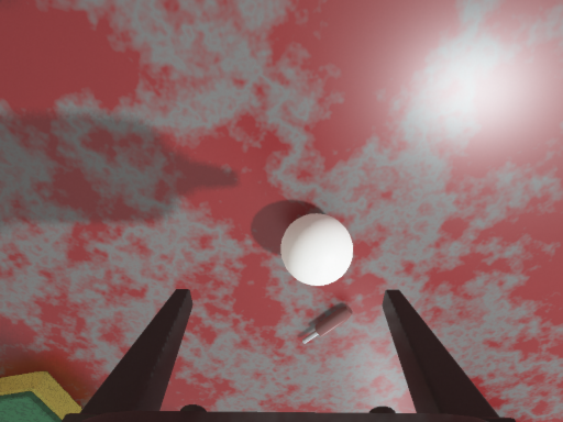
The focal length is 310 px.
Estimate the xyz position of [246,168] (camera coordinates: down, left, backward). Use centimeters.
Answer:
(-2.6, 2.1, -18.7)

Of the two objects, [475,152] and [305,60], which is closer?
[305,60]

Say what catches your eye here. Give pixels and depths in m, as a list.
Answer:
- sponge [34,399]: 0.263 m
- ball [317,250]: 0.167 m
- plug [330,323]: 0.237 m

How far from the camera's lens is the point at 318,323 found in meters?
0.245

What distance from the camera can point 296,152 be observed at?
0.182 metres

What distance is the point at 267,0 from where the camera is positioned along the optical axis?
0.481 ft

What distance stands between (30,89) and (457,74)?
0.745 ft

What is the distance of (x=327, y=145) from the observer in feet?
0.591

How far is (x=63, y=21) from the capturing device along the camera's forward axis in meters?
0.151

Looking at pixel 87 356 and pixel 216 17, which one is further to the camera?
pixel 87 356

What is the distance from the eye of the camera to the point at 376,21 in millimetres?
151

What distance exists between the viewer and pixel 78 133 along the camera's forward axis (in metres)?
0.177

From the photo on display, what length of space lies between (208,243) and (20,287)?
0.498 ft

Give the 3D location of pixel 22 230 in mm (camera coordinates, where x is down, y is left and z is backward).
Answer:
(13, 175, -209)

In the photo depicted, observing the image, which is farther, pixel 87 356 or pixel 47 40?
pixel 87 356

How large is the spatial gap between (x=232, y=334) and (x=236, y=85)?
0.636 ft

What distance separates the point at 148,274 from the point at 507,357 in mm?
308

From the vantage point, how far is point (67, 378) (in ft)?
0.939
